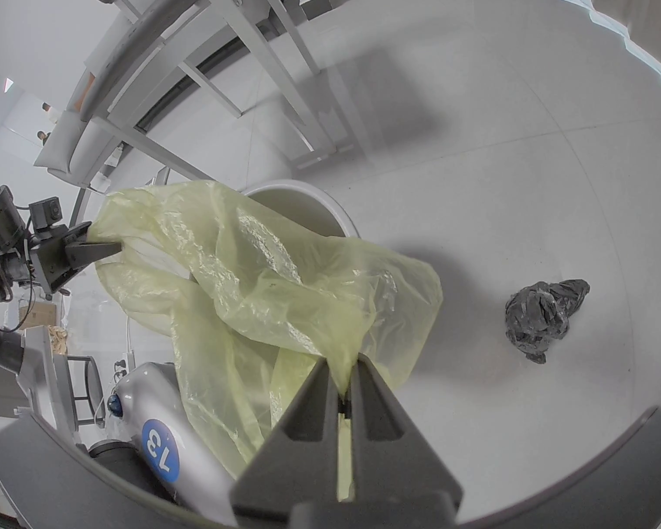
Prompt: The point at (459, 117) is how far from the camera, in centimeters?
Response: Maybe 38.0 cm.

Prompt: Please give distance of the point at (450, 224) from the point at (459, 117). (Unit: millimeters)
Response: Roughly 252 mm in a straight line.

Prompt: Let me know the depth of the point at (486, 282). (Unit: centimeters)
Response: Somewhere near 32.9 cm.

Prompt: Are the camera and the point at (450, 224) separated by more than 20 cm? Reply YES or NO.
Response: YES

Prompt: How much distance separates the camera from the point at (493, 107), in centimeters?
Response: Approximately 34.9 cm.

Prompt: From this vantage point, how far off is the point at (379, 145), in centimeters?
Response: I'd say 44.9 cm.

